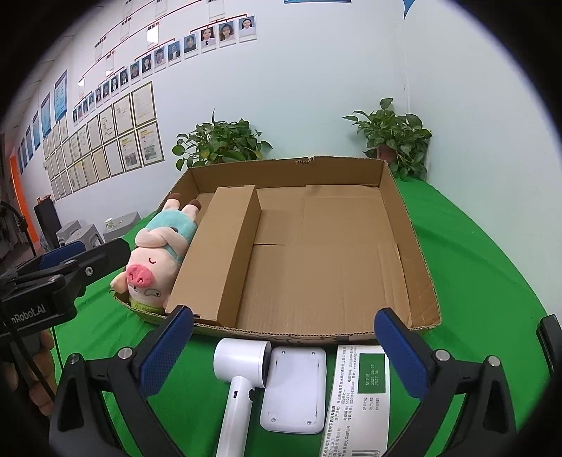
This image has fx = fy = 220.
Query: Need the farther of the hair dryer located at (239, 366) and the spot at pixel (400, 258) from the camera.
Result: the spot at pixel (400, 258)
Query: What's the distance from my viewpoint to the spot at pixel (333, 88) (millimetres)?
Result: around 871mm
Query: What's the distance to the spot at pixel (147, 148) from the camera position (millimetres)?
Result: around 1175mm
